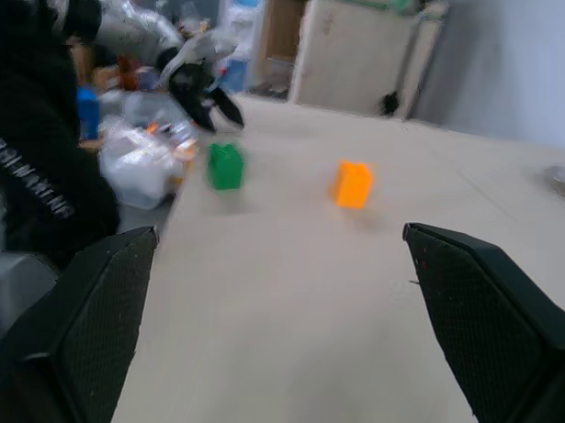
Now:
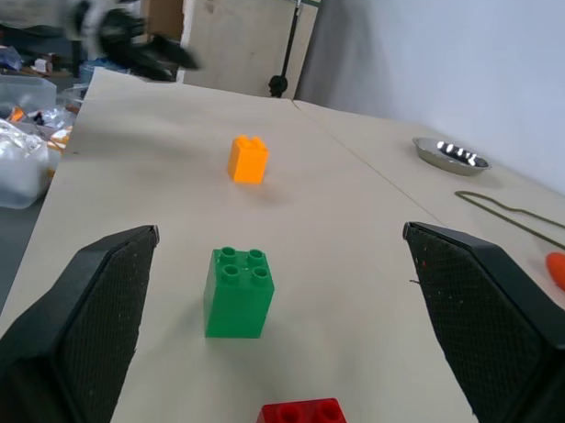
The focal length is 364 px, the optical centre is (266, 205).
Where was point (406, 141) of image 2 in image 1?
[537, 169]
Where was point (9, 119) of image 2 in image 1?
[145, 132]
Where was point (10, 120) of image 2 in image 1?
[146, 133]
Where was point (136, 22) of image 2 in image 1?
moved
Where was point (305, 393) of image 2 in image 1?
out of view
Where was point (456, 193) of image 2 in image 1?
out of view
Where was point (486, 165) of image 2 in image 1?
out of view
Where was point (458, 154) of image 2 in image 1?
out of view
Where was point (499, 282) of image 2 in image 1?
on the gripper
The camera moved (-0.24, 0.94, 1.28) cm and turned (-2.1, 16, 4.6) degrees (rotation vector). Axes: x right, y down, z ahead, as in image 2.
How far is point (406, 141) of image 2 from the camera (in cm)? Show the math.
Match in image 1: (537, 169)
Lens distortion: small
Corrected for the turn = (537, 169) rotated by (2.1, -16, -4.6) degrees = (401, 147)
Disparity in y = 147 - 141 = 6 px, too small to triangulate
Estimated depth ≈ 73.5 cm
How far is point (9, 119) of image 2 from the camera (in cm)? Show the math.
Match in image 1: (145, 132)
Lens distortion: small
Corrected for the turn = (145, 132) rotated by (2.1, -16, -4.6) degrees = (8, 122)
Disparity in y = 122 - 119 = 3 px, too small to triangulate
Estimated depth ≈ 138.7 cm
